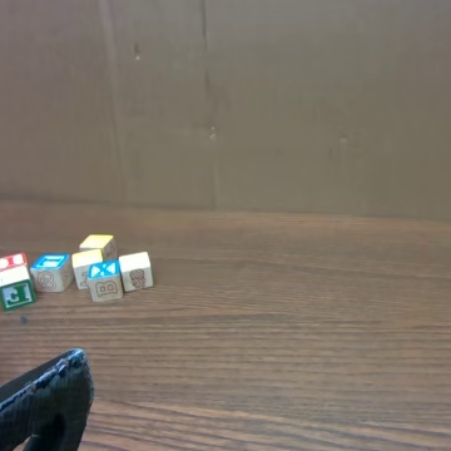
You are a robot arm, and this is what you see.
1. Is the whitish block at pixel 134,262 sitting left or right of the fingertips?
Left.
2. From the tips of the fingers, how far forward along the approach axis is the whitish block at pixel 134,262? I need it in cm. No need to be exact.
31 centimeters.
